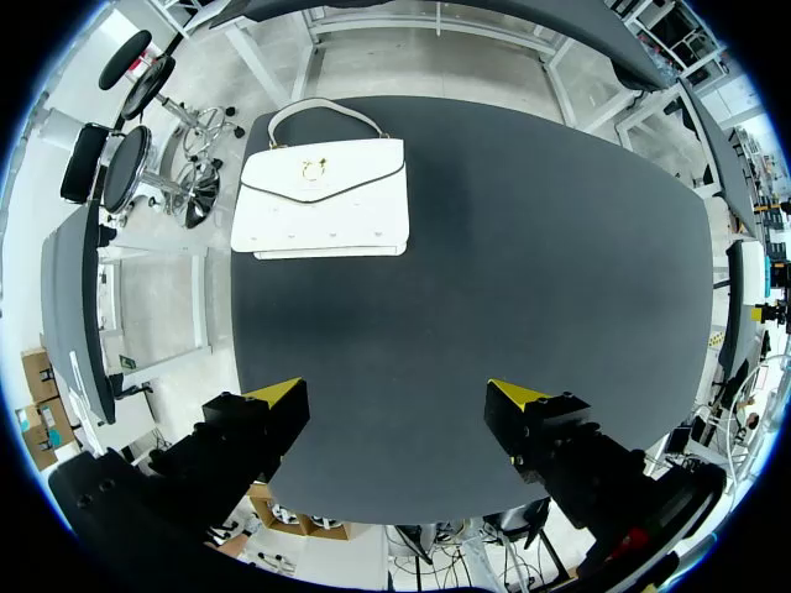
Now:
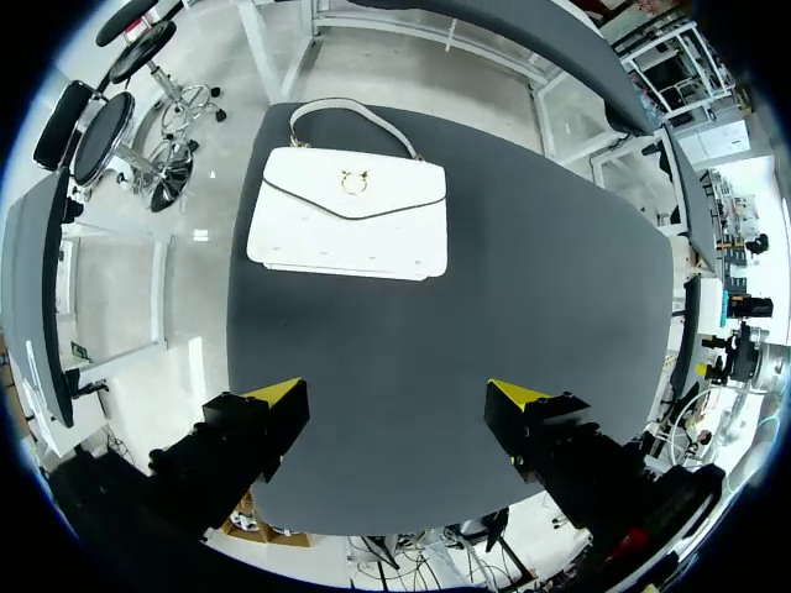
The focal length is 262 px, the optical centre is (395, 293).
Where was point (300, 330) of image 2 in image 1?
[291, 312]
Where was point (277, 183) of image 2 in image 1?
[251, 183]
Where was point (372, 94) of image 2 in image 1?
[380, 90]
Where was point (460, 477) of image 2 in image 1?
[468, 467]
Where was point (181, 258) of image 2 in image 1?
[219, 268]
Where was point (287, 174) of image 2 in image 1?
[259, 174]
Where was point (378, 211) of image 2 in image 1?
[336, 191]
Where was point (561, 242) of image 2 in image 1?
[565, 202]
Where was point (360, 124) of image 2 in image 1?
[334, 118]
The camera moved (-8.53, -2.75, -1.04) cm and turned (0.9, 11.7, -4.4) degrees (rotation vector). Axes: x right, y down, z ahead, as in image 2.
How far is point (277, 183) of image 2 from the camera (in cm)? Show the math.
Match in image 1: (251, 183)
Lens distortion: too large to triangulate
Depth ≈ 22.5 cm
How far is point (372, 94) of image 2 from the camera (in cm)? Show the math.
Match in image 1: (380, 90)
Lens distortion: too large to triangulate
Depth ≈ 106.1 cm
